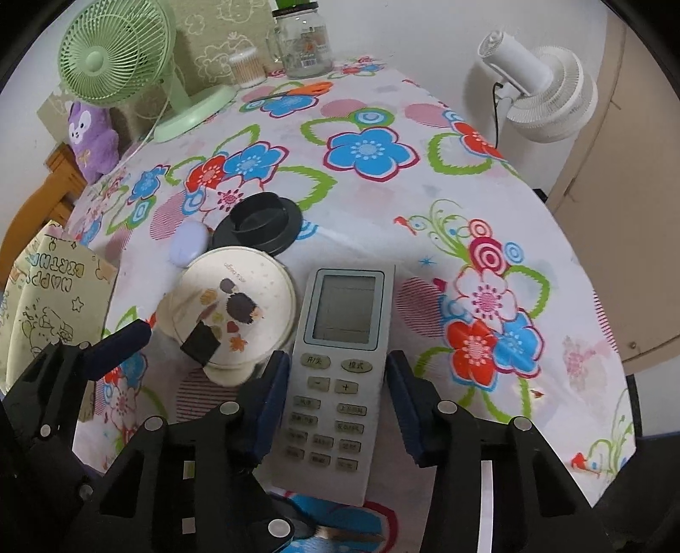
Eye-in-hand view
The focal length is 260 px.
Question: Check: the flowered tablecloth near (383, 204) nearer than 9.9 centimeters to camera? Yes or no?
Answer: no

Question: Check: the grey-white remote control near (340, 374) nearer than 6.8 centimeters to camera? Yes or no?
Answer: no

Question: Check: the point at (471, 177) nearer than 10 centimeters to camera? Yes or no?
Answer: no

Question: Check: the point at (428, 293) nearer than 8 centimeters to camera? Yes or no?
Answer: no

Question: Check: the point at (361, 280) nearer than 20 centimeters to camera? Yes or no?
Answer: yes

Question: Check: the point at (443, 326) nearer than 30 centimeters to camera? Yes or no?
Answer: yes

